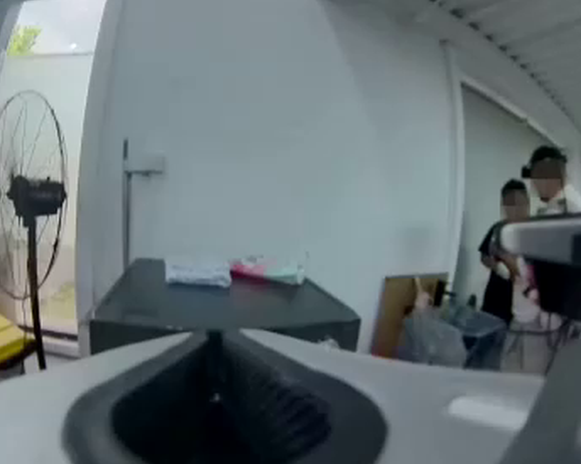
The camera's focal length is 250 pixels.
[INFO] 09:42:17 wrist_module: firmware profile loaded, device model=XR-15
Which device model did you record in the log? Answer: The log records the device model as XR-15.
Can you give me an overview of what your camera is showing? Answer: The view shows a pale-walled room with a dark, flat-topped box-like surface holding two small bundles, and a black fan on a stand by an opening to the left. On the right, two people are near a doorway, with plastic bags and a brown board close by. Part of a white and black gripper fills the bottom of the view.
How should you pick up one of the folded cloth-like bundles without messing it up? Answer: Grip it gently from both sides
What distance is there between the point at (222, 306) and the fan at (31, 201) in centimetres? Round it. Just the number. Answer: 81
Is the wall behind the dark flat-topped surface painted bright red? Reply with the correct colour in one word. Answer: White
